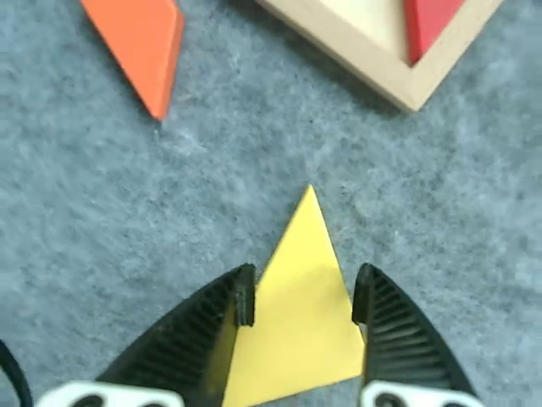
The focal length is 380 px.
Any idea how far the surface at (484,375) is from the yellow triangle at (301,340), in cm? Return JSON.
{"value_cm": 7.0}

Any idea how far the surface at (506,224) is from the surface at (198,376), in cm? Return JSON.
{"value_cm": 11.2}

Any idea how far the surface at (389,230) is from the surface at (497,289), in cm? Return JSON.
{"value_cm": 4.3}

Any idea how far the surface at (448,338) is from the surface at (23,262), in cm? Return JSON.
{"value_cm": 15.6}

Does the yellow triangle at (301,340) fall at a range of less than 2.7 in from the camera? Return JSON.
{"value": false}

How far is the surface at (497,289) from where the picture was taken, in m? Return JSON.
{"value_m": 0.134}

